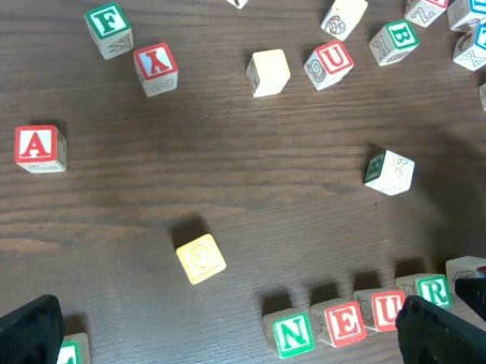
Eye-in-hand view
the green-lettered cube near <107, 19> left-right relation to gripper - Left
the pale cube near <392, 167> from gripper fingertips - 27 cm
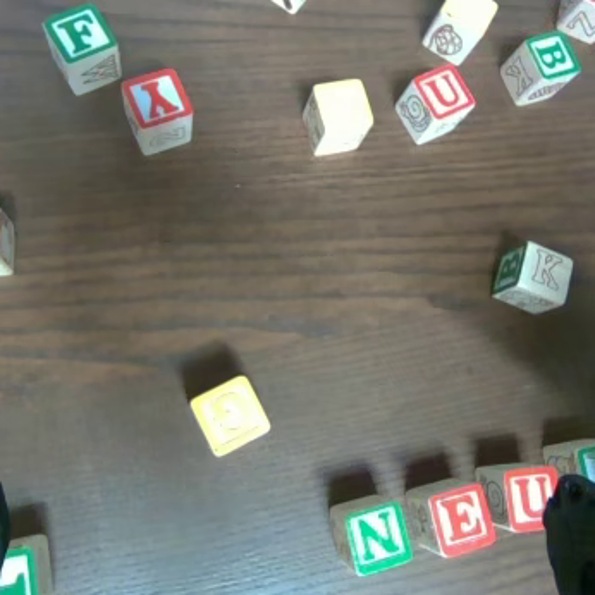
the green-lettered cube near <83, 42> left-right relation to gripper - Left
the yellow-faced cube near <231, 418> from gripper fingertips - 18 cm
